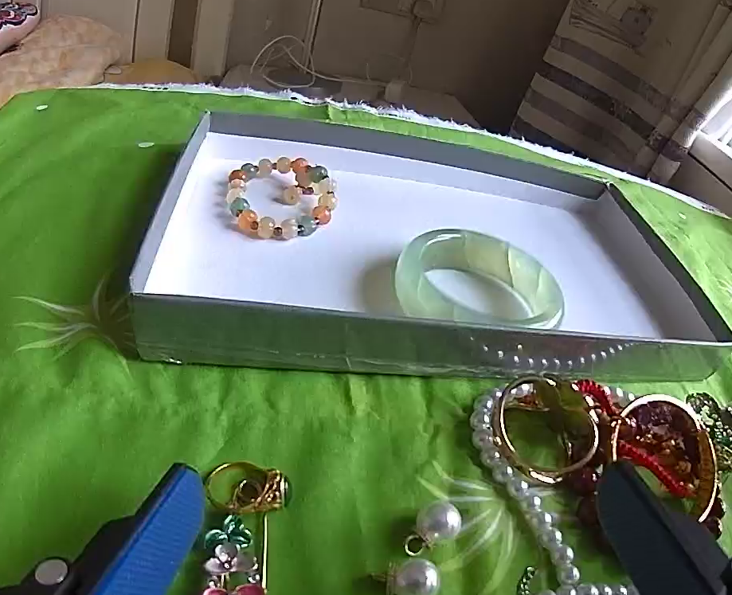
greater camera distance (pixel (x=108, y=397), pixel (x=397, y=92)): pixel (x=397, y=92)
dist pixel (x=108, y=397) to pixel (x=636, y=225) (inches): 12.9
depth at pixel (x=492, y=74) (inches): 40.6
viewer distance to pixel (x=510, y=566) (inches): 5.3
